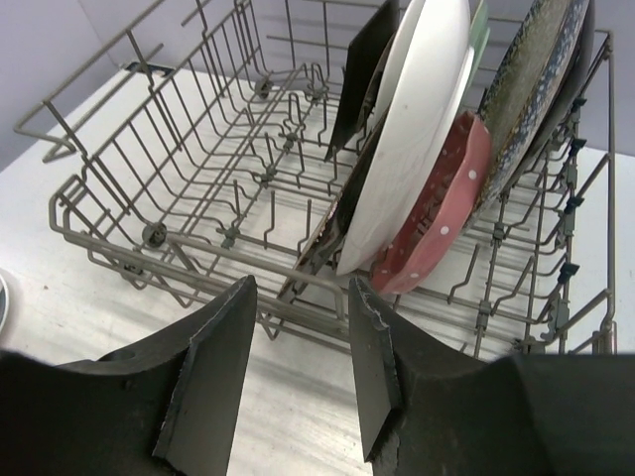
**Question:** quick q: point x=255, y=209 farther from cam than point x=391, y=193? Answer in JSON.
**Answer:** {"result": true}

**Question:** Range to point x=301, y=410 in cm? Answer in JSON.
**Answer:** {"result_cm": 39.4}

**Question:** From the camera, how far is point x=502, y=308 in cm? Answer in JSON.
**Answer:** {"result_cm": 42.5}

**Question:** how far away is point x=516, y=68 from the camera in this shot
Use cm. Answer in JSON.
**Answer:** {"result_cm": 42.9}

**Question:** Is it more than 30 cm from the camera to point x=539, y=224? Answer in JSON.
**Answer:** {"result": true}

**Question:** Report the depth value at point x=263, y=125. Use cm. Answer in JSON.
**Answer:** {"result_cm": 57.9}

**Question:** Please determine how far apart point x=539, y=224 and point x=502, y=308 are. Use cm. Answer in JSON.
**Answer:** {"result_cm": 11.6}

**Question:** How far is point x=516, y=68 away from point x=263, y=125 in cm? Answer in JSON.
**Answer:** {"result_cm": 33.8}

